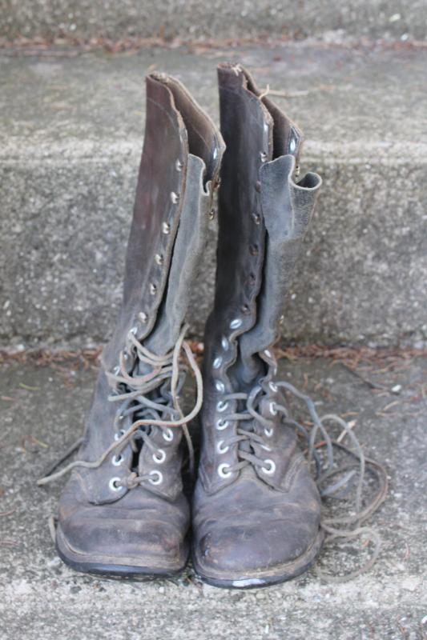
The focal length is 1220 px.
Depth-wise, which is further back, the spot at pixel (404, 185) or the boot toe cap at (122, 535)? Format: JSON
=> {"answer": "spot at pixel (404, 185)"}
camera to the boot shaft at (255, 223) distance pls
Measure in cm. Format: JSON
=> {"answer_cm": 99.3}
Can you tell how far the frayed shoelace at (144, 406) is from the camera, in cm? Format: JSON
=> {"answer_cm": 101.3}
Am I right that the spot at pixel (196, 324) is closer to the camera than the spot at pixel (366, 542), or not? Format: JSON
=> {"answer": false}
What is the distance between the camera and the shoelace at (321, 466), in cm? Format: JSON
=> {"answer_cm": 108.2}
Depth reading at the brown leather boot at (241, 357), in cm? Format: JSON
=> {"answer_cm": 103.3}
